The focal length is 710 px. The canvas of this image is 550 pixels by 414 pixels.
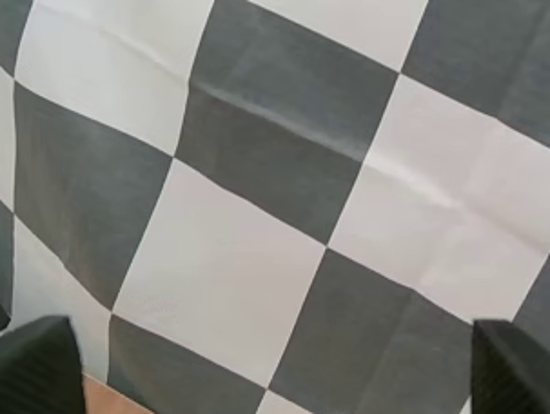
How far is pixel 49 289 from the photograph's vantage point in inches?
28.11

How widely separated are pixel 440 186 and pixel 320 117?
103 mm

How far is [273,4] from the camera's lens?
504 mm

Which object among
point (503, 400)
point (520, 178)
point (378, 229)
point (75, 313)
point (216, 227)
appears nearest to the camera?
point (503, 400)

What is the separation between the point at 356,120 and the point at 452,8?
4.43 inches

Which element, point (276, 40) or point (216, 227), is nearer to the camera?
point (276, 40)

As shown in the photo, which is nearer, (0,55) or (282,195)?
(282,195)

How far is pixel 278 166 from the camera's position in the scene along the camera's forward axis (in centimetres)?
56.1

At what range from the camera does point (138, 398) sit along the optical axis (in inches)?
27.05

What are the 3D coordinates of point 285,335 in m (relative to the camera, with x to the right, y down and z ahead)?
(0.011, 0.108, 0.615)

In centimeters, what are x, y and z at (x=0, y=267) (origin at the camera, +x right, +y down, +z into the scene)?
(-27.5, 6.0, 75.6)

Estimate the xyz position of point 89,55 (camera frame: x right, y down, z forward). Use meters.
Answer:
(-0.152, -0.126, 0.596)

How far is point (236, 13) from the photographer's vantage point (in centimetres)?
52.1

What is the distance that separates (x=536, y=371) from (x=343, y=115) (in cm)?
43.6

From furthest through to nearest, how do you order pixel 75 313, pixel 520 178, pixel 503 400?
1. pixel 75 313
2. pixel 520 178
3. pixel 503 400

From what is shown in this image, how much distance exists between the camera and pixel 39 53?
0.620 meters

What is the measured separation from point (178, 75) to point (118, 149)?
94mm

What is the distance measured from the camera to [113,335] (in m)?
0.679

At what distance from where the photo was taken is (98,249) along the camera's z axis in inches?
26.07

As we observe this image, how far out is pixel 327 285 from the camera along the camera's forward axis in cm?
58.0

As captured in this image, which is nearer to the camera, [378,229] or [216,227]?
[378,229]

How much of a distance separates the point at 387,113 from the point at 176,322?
28.1cm

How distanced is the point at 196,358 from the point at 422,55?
34.5cm
